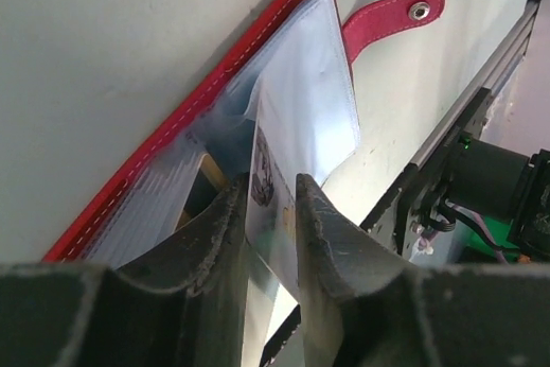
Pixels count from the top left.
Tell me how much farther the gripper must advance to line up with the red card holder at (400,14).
0.088 meters

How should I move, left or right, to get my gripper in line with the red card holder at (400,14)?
right

